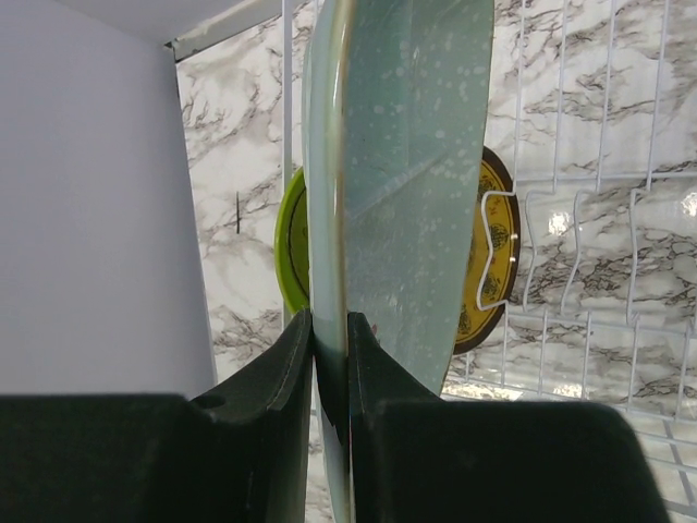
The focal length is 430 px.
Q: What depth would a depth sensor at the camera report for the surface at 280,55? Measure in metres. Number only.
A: 0.460
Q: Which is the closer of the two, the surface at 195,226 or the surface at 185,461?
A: surface at 185,461
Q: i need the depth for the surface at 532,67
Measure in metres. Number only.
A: 0.344
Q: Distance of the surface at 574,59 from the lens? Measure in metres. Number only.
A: 0.330
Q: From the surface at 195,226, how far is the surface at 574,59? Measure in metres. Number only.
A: 0.475
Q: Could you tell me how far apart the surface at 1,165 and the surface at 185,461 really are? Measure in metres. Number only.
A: 0.482
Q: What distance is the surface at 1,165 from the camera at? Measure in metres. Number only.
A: 0.393
